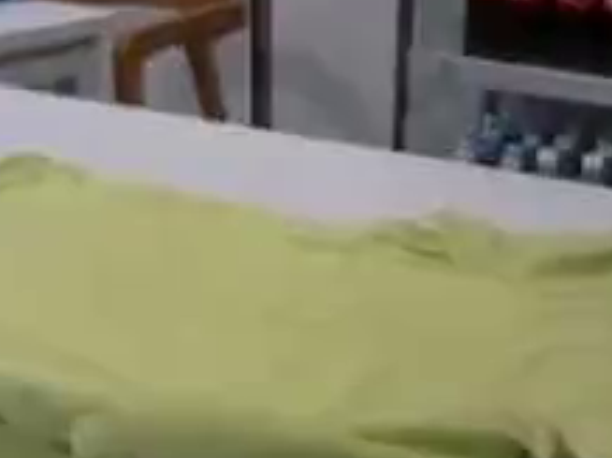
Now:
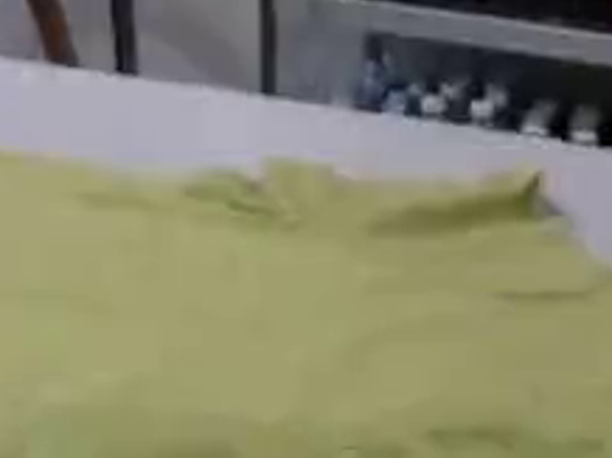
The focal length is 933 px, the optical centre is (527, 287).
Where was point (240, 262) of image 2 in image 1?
[421, 297]
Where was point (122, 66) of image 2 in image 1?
[261, 116]
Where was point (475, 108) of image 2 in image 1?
[587, 160]
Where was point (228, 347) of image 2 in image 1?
[422, 361]
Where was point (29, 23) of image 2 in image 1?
[187, 78]
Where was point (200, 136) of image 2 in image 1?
[375, 191]
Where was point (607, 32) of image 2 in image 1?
out of view
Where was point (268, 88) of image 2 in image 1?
[401, 142]
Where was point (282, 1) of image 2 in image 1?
[414, 63]
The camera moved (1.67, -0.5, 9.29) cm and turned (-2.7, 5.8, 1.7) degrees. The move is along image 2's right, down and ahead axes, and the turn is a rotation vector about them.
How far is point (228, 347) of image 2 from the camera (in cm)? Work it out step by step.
Match in image 1: (422, 361)
Lens distortion: small
Without the rotation = (422, 361) rotated by (2.7, -5.8, -1.7) degrees = (327, 322)
Disparity in x = 327 - 228 = 99 px
Pixels from centre = 327 - 527 = -200 px
Depth = (focal length * move right - pixels from centre * move ahead) / disparity = (933 * 1.67 - (-200) * 9.29) / 99 = (1558.11 - (-1858)) / 99 = 3416.11 / 99 = 34.5 cm
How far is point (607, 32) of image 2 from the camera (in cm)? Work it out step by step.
Match in image 1: out of view, so can't triangulate
Estimated depth: about 126.4 cm
